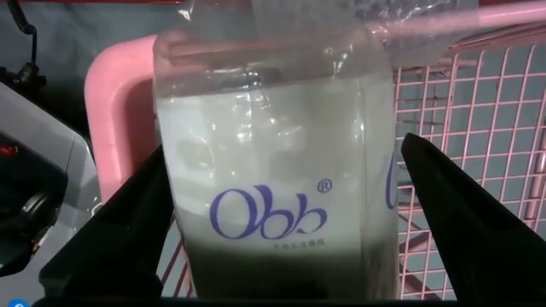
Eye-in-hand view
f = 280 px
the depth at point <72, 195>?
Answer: Close to 61.6 cm.
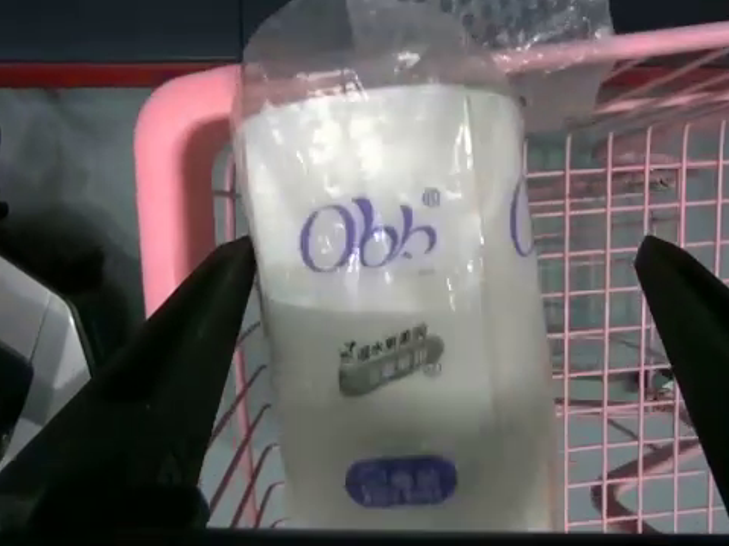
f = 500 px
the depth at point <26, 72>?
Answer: Close to 77.7 cm.
